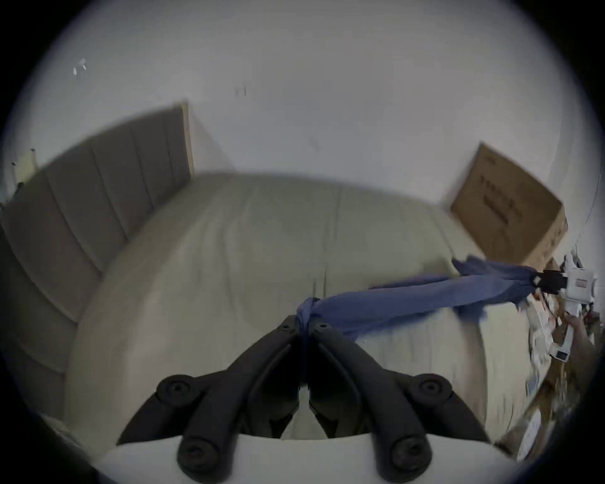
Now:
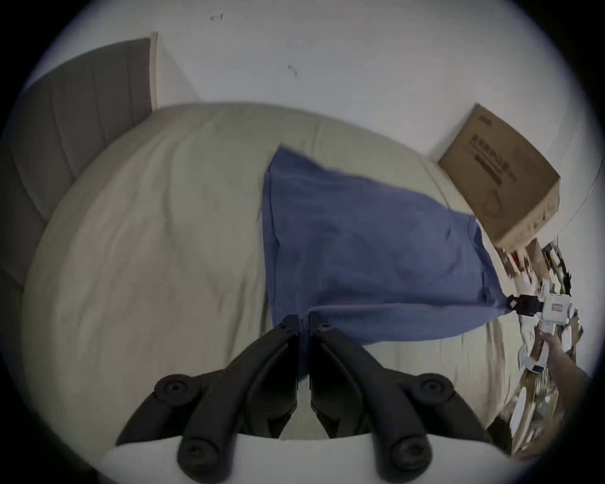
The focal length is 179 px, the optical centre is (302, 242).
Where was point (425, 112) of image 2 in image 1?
[434, 163]
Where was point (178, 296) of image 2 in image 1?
hidden
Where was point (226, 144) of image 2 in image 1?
[266, 229]
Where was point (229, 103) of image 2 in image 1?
[260, 173]
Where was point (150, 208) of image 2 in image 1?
[215, 290]
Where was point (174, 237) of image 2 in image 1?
[240, 316]
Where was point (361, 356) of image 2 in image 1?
on the gripper
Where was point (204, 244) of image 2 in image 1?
[264, 323]
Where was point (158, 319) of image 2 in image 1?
hidden
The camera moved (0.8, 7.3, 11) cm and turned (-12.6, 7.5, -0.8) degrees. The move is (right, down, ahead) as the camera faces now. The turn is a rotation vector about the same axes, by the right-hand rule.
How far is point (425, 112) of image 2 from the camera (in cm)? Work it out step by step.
Match in image 1: (434, 163)
Lens distortion: too large to triangulate
Depth ≈ 57.4 cm
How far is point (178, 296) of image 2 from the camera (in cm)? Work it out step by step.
Match in image 1: hidden, so can't triangulate
Depth ≈ 15.3 cm
